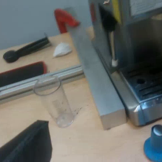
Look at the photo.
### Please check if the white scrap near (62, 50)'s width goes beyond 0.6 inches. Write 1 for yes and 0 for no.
1

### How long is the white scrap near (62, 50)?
Roughly 2.1 inches at its longest.

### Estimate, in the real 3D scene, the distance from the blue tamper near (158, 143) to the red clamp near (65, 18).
Somewhere around 19.8 inches.

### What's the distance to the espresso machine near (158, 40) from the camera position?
Approximately 18.1 inches.

